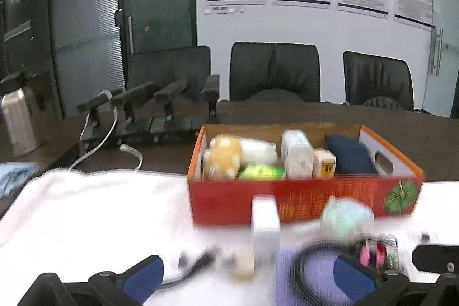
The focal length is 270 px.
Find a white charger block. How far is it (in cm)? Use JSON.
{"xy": [265, 225], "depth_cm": 27.5}
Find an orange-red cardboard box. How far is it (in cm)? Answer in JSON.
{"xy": [390, 193], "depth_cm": 33.0}
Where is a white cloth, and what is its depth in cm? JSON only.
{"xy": [74, 225], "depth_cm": 33.9}
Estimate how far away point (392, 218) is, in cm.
35.7
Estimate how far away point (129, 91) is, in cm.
56.9
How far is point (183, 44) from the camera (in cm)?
256.5
